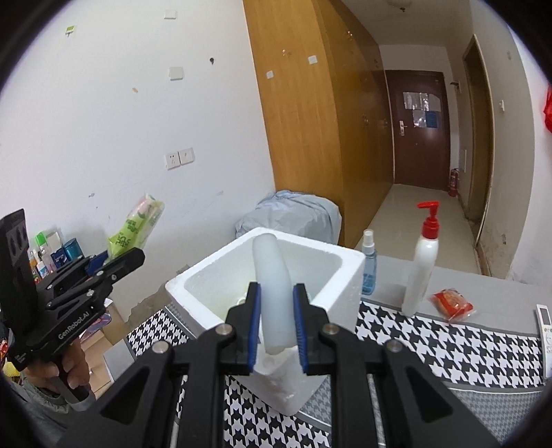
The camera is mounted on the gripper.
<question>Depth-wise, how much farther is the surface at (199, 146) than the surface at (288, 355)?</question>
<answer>981 mm.</answer>
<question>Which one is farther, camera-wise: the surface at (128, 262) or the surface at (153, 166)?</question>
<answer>The surface at (153, 166).</answer>
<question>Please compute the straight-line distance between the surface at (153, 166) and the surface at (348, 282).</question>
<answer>1096 mm.</answer>
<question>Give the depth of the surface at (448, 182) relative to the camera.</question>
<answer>2547 mm.</answer>
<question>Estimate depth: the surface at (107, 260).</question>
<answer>158 mm.</answer>
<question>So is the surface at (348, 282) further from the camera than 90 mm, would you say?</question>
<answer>Yep.</answer>
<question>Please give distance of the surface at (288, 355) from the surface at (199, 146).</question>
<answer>1242 mm.</answer>
